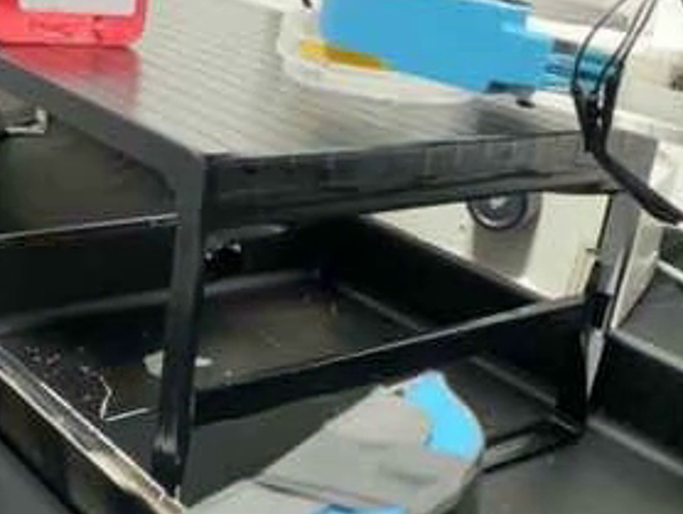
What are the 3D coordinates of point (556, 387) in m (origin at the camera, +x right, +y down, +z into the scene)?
(0.102, 0.062, 0.528)

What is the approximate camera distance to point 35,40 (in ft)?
1.452

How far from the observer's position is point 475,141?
39.2 cm

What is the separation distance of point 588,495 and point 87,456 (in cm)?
21.1

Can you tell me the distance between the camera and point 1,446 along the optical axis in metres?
0.419

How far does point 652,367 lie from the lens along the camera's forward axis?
1.657 feet

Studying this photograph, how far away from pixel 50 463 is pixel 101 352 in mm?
125

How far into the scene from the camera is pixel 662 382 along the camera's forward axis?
50.3 centimetres

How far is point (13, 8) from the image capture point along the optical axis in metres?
0.435

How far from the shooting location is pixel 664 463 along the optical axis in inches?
19.56

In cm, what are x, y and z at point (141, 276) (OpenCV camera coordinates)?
(-10.6, 1.0, 57.7)

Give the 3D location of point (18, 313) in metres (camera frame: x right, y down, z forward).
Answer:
(-0.158, 0.028, 0.532)

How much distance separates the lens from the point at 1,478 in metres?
0.397

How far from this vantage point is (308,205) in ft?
1.125
